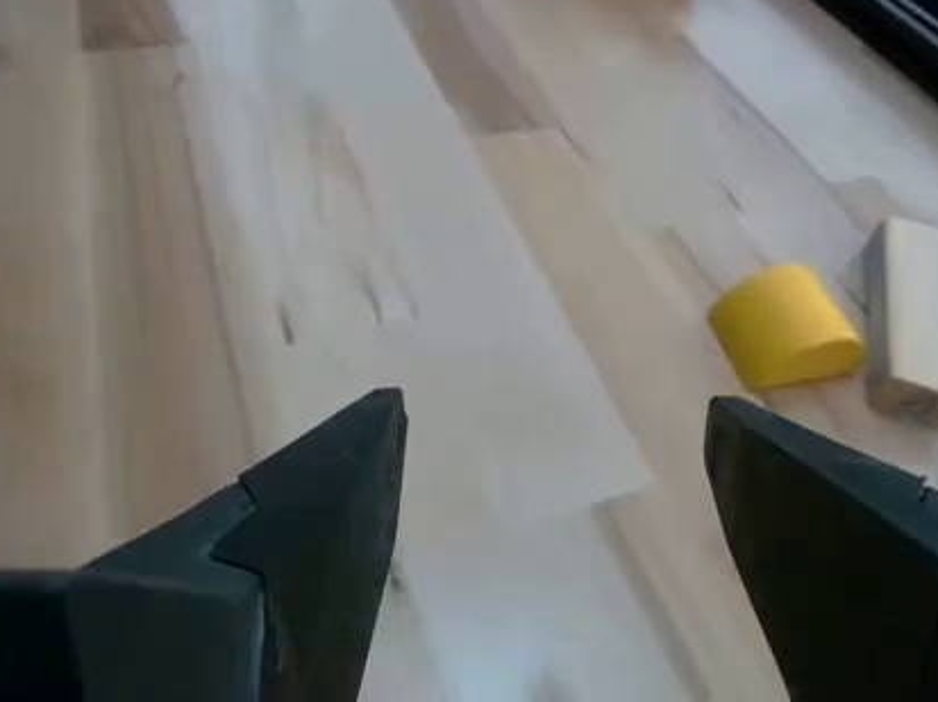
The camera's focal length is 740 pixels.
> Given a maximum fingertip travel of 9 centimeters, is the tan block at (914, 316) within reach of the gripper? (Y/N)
N
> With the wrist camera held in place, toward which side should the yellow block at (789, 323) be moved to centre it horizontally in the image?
left
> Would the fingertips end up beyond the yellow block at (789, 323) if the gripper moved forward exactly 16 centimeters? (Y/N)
Y
